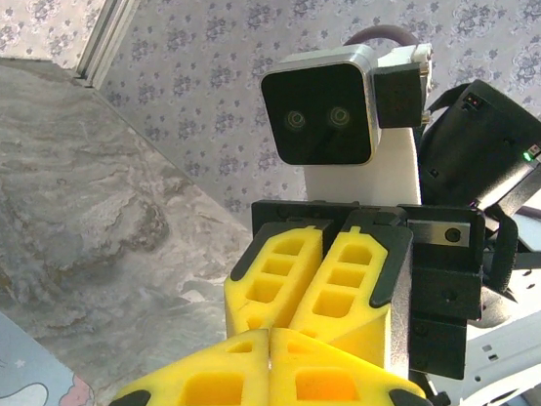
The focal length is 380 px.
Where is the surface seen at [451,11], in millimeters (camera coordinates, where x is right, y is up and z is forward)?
(279, 296, 595)

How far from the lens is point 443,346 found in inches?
6.02

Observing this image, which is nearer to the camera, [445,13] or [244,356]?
[244,356]

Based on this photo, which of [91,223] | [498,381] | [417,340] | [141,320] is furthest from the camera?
[91,223]

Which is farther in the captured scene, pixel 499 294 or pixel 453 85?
pixel 453 85

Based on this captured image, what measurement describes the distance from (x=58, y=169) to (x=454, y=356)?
0.529m

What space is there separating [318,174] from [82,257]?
1.196 ft

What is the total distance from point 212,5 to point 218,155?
280 mm

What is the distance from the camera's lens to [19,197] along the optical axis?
1.453 ft

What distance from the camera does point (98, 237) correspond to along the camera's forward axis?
473 mm

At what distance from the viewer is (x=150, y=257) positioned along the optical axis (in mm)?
506

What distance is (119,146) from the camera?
2.125 feet

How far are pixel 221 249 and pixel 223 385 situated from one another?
0.549 meters

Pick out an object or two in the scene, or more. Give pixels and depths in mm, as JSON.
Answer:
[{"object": "tin", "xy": [3, 403], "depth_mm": 229}]

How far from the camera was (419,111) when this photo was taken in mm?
144

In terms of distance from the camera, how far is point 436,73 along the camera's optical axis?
0.624m

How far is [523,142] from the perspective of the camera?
0.670 ft

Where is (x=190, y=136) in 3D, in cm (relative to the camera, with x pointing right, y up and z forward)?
(-16.6, 13.9, 79.3)
